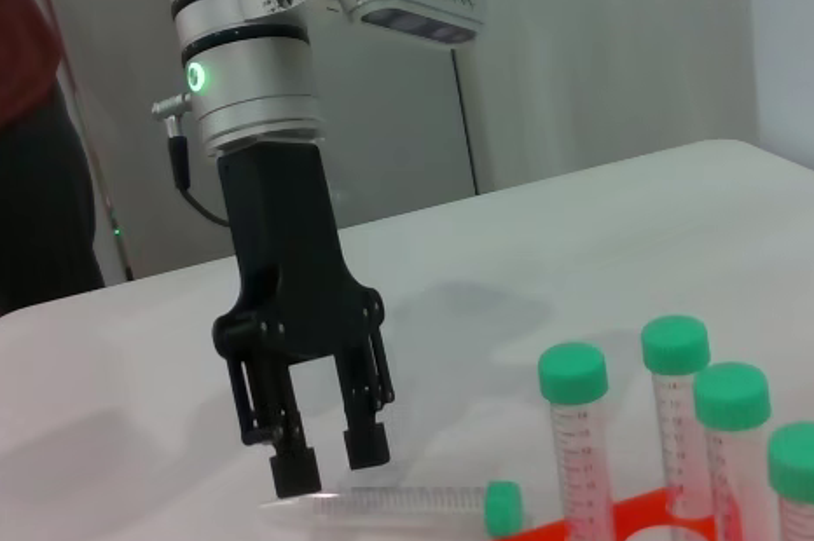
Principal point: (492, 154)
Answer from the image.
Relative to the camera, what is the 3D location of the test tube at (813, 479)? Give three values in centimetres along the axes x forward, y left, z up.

(25.4, -7.6, -7.7)

